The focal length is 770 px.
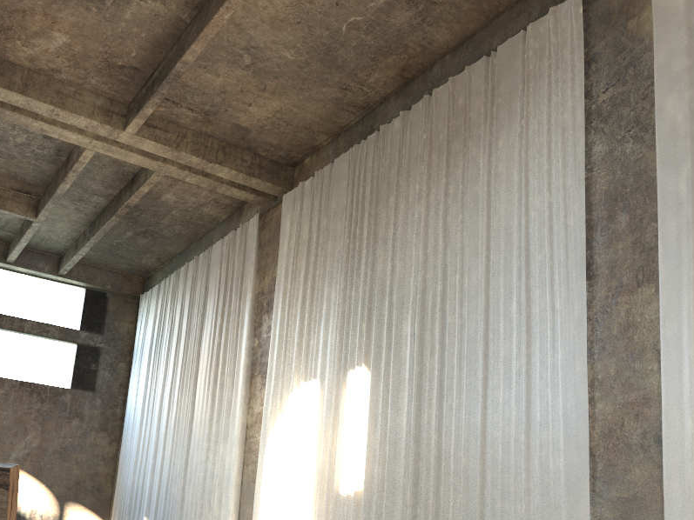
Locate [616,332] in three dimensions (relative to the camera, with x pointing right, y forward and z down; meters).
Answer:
(2.98, 8.49, 0.81)

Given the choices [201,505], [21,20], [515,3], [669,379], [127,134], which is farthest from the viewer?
[201,505]

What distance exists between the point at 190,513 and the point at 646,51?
12.6 meters

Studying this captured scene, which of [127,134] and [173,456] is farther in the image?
[173,456]

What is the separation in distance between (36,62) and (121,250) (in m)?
8.56

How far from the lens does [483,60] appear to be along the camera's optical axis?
11.7m

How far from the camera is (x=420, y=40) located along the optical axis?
41.3 feet

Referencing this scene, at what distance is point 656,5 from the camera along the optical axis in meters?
9.20

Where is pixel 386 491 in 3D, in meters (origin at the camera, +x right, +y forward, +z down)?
(0.57, 10.73, 3.34)

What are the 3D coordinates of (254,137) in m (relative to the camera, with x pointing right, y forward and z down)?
(-1.83, 15.60, -2.39)

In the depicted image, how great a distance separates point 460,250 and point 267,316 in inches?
241

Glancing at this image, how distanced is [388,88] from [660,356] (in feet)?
24.6

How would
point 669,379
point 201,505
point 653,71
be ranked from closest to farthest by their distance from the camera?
point 669,379 < point 653,71 < point 201,505

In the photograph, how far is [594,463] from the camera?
26.9ft

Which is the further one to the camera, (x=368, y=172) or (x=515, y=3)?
(x=368, y=172)

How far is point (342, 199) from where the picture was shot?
1416 centimetres

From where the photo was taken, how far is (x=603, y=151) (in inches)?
372

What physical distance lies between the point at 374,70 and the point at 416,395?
18.7 ft

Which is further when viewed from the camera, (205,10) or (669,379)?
(205,10)

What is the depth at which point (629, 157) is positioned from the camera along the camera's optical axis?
907 cm

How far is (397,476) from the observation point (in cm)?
1071

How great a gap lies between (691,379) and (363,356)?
572cm

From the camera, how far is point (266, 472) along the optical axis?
45.6 feet
